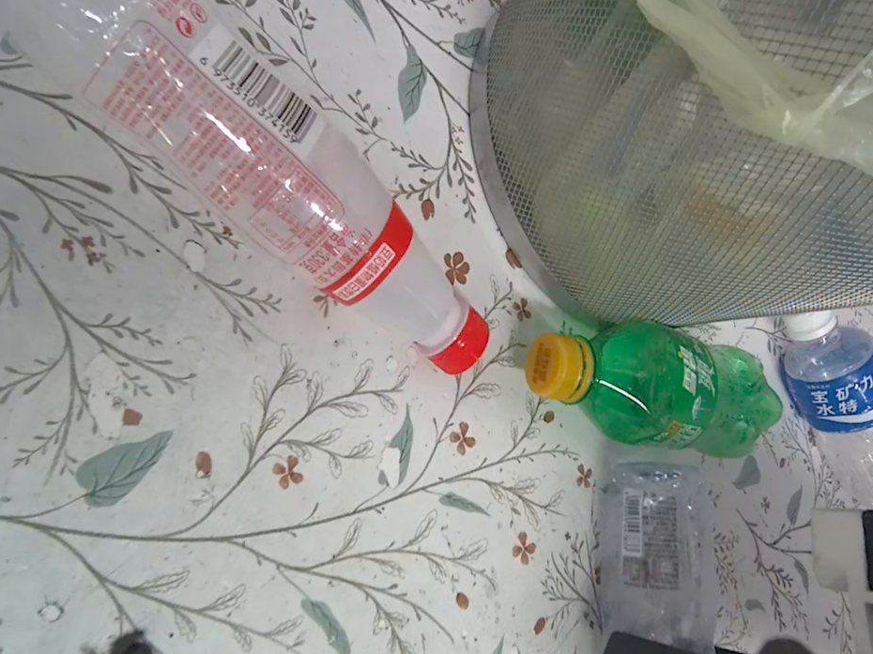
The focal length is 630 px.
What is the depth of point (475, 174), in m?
0.333
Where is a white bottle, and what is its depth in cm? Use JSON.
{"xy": [109, 19], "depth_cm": 18.3}
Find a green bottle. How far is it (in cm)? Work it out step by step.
Location: (666, 389)
Opposite edges: (647, 442), (663, 326)
Apparent size = sqrt((663 - 647)^2 + (442 - 326)^2) = 117 px
Real size ≈ 5.6 cm
Distance = focal length * real size / apparent size = 630 * 5.6 / 117 = 30.2 cm
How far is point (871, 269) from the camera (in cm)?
22.9
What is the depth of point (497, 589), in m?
0.298
